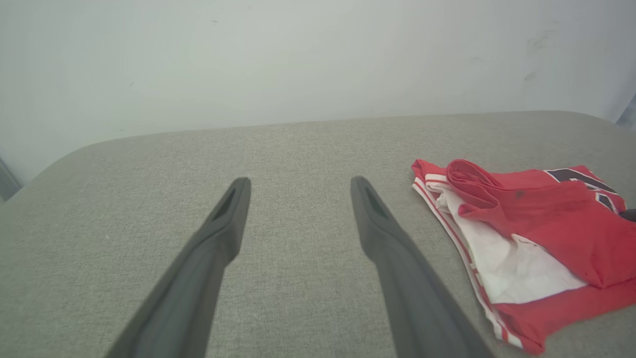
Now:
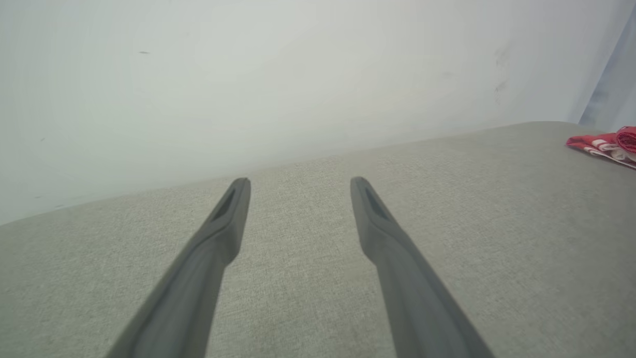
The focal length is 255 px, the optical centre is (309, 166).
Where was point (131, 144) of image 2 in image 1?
[196, 95]
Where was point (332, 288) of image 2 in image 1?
[338, 187]
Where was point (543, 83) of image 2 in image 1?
[576, 77]
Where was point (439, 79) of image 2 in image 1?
[466, 63]
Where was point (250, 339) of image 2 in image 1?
[283, 202]
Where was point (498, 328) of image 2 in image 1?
[445, 219]
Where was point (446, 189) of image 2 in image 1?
[440, 145]
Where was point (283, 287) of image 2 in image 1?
[306, 183]
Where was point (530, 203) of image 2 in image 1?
[506, 160]
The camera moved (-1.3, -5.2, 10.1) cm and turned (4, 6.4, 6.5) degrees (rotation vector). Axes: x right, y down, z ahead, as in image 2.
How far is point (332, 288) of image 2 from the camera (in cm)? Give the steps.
Same point in image 1: (338, 187)
Lens distortion: small
Corrected for the turn = (338, 187) rotated by (-4, -6.4, -6.5) degrees = (313, 203)
Disparity in y = 203 - 288 = -85 px
Pixels from centre = 203 - 166 = 37 px
Depth = (focal length * move down - pixels from centre * move ahead) / disparity = (255 * (-5.2) - 37 * 10.1) / (-85) = (-1326 - 373.7) / (-85) = -1699.7 / (-85) = 20.0 cm
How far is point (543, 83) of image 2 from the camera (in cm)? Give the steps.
Same point in image 1: (576, 77)
Lens distortion: too large to triangulate
Depth ~ 77.6 cm
